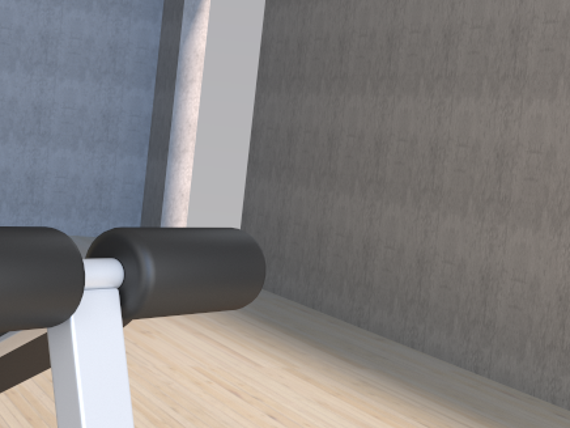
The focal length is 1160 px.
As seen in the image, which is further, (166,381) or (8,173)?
(8,173)

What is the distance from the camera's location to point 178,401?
3.65 m

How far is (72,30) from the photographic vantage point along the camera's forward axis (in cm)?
833

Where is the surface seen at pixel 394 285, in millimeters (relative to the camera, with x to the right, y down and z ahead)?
(502, 330, 5310)

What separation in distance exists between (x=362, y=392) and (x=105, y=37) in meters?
5.01

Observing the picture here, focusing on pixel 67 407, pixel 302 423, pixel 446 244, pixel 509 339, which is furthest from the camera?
pixel 446 244

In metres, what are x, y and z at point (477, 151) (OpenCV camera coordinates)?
(0.80, -0.26, 4.78)

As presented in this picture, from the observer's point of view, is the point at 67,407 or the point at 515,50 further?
the point at 515,50

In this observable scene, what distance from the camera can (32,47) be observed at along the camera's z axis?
27.0ft

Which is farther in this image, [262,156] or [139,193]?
[139,193]

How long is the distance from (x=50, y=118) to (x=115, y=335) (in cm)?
753

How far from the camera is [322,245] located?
5991 millimetres

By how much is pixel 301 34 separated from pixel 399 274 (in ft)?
5.74

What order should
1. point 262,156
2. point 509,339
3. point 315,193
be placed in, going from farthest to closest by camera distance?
point 262,156
point 315,193
point 509,339

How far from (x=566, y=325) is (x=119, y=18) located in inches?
203

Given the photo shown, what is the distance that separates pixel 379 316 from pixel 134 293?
4.46 meters

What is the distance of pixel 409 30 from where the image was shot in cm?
536

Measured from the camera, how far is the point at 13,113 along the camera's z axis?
27.0 ft

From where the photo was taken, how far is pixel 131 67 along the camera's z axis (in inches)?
336

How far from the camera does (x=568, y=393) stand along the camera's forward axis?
416 centimetres

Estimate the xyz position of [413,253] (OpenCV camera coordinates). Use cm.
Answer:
(58, 18, 518)

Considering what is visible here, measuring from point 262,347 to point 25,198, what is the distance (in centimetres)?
403

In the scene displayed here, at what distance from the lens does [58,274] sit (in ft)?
2.98
